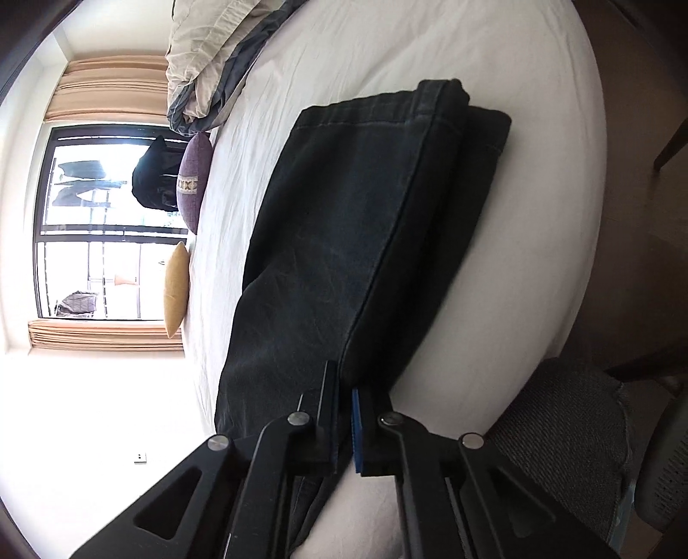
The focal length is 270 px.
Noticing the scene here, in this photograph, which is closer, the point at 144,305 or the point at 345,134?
the point at 345,134

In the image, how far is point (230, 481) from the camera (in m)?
0.055

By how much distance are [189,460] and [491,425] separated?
0.357ft

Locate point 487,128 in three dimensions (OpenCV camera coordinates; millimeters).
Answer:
(63, -73, 87)

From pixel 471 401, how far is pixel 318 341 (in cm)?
9.6

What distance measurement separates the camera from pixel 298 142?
0.188m

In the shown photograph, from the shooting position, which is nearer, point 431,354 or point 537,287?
point 537,287

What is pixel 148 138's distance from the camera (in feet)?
5.357

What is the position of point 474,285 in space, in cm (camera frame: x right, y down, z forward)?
(5.2, -0.4, 9.7)

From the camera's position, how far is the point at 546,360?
73 mm

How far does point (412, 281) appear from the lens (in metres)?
0.114

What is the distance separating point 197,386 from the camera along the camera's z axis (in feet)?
2.414

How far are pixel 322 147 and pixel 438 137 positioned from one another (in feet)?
0.329

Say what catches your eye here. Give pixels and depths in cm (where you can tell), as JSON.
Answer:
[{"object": "purple cushion", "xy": [193, 180], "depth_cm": 84.2}, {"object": "yellow cushion", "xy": [176, 288], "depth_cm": 98.2}, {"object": "mesh chair", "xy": [653, 473]}]

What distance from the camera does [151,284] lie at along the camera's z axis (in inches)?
116.26

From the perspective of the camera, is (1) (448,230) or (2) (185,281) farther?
(2) (185,281)

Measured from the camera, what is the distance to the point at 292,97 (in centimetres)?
25.6

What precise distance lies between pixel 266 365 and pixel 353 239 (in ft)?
0.400
